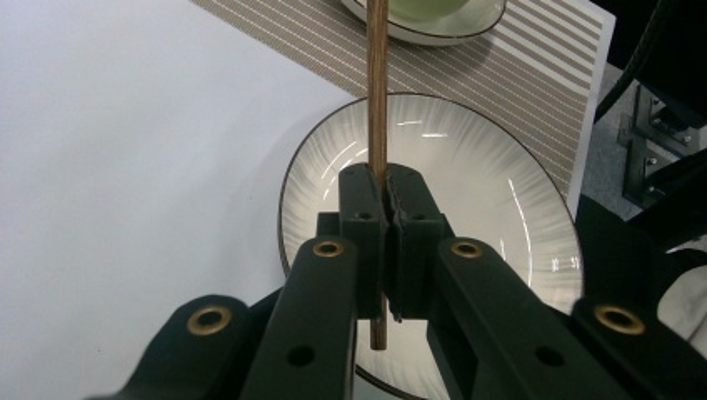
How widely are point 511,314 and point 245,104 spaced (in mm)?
232

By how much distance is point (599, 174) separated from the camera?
1.34 meters

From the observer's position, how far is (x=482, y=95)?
313 millimetres

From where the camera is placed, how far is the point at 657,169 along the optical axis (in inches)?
55.08

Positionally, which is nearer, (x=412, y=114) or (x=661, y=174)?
(x=412, y=114)

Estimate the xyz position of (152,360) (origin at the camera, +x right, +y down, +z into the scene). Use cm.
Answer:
(-2.9, 2.4, 5.3)

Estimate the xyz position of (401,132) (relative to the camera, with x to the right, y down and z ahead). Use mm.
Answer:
(33, -46, 246)

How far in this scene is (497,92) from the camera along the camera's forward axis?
32.0cm

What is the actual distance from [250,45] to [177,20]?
5.6 centimetres

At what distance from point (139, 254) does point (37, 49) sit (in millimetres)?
158

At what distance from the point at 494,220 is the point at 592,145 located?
1.45 meters

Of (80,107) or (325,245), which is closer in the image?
(325,245)

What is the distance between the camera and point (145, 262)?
0.634ft

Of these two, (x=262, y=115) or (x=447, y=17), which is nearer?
(x=262, y=115)

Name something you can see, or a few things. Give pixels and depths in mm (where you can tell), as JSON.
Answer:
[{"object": "plate", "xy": [519, 225], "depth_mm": 243}, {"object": "chopstick", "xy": [379, 100]}]

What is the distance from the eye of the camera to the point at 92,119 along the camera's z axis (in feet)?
0.72

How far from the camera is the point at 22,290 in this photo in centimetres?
17.5

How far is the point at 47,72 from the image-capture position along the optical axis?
0.23 meters
